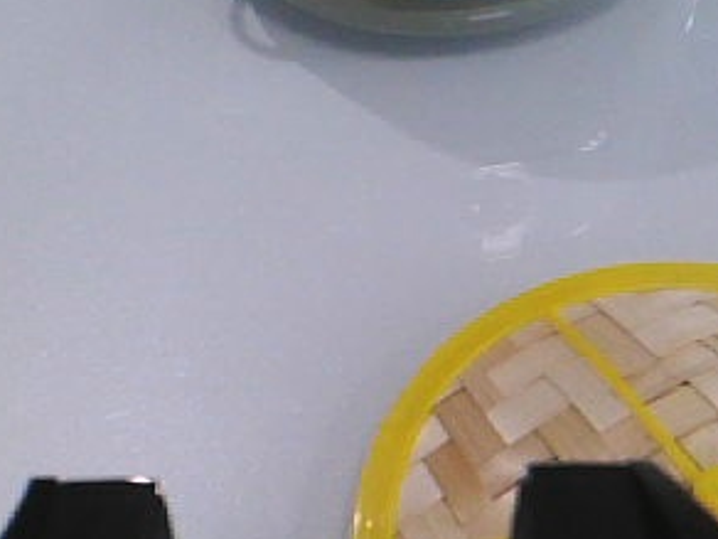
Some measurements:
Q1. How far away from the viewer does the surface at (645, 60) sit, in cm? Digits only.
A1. 55

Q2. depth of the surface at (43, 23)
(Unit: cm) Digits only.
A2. 61

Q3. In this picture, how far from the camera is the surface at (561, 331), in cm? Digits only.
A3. 43

